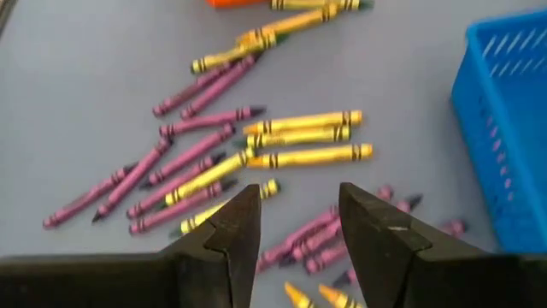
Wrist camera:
From the camera's view, which side of the yellow crayon at (343,118), right or left, is farther from the gripper?
Right.
Which direction, right or left, would you tug the pink crayon at (145,165) to get it farther from the middle of the image?
Left.
Between the yellow crayon at (343,118) and the pink crayon at (145,165), which has the larger pixel column number, counting from the image's left edge: the pink crayon at (145,165) or the yellow crayon at (343,118)?
The yellow crayon.
Sliding a ruler held flat across the picture from its top edge downward, which of the pink crayon at (145,165) or the yellow crayon at (343,118) does the ruler reach first?
The yellow crayon.
